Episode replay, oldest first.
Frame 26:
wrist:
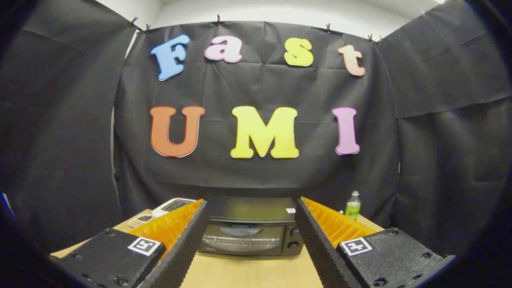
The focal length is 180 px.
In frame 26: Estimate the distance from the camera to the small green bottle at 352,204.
23 inches
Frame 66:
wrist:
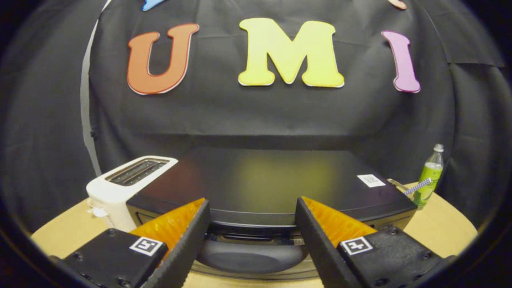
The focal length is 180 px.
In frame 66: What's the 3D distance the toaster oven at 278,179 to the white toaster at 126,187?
9 inches
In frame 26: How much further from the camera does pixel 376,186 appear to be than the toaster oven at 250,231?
17 inches
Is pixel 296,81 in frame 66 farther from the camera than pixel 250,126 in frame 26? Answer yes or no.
no
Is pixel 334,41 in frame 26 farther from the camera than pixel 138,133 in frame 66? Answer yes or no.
yes
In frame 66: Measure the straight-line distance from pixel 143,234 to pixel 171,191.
4 inches
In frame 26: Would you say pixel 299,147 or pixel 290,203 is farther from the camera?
pixel 299,147
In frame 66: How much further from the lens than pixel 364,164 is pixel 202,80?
10 inches
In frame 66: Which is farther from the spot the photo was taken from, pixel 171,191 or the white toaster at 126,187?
the white toaster at 126,187
